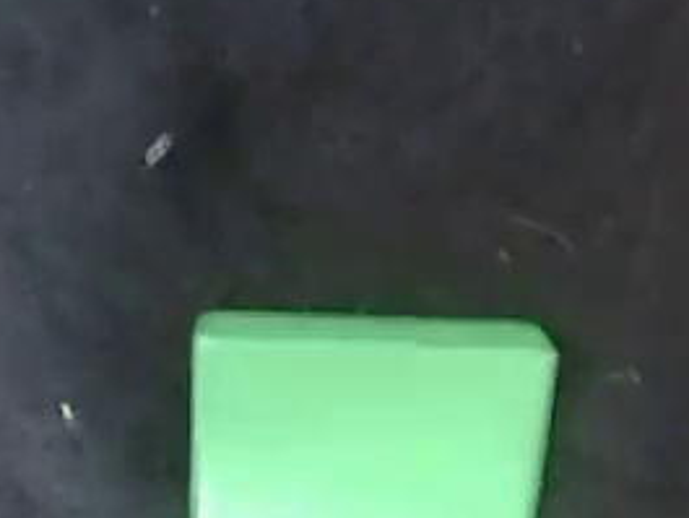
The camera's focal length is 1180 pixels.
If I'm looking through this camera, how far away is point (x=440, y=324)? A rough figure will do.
About 0.12 metres.
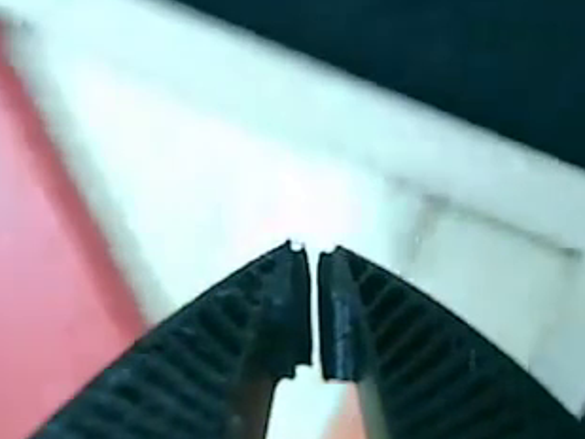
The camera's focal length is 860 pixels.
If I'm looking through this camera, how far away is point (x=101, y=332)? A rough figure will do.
About 0.14 metres.
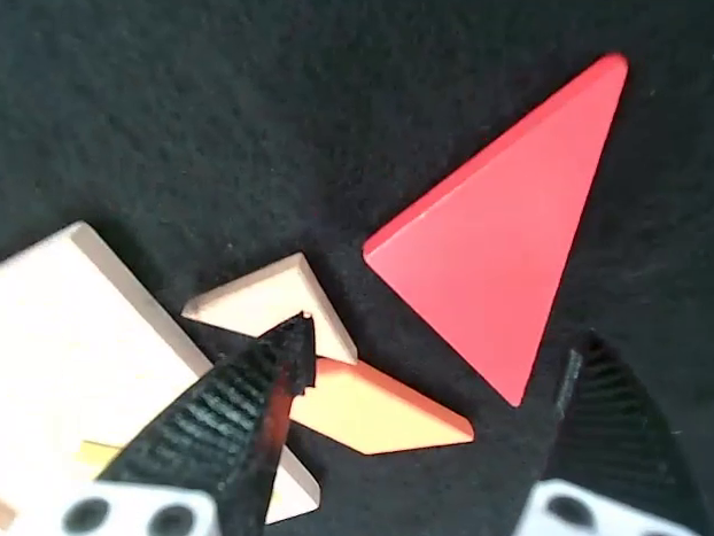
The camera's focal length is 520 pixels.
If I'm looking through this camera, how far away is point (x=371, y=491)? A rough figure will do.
About 0.19 metres.
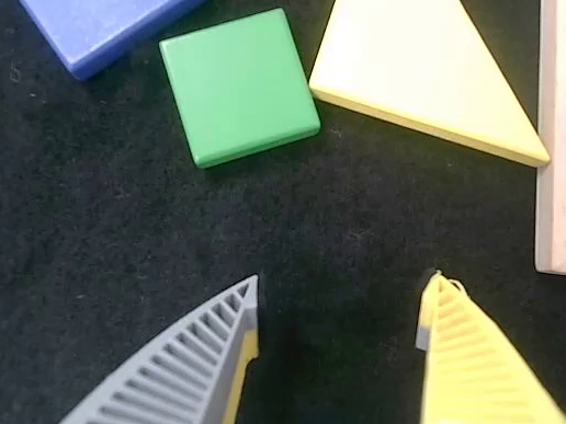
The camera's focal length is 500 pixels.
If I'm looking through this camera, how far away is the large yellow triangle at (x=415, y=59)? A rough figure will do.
About 0.14 metres.
